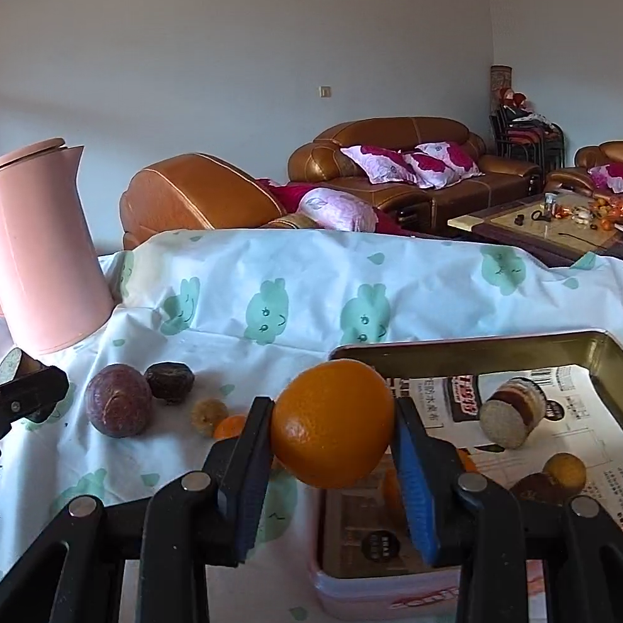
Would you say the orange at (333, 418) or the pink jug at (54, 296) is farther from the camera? the pink jug
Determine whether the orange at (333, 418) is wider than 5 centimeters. no
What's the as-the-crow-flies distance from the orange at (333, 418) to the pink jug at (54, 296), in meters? 0.373 meters
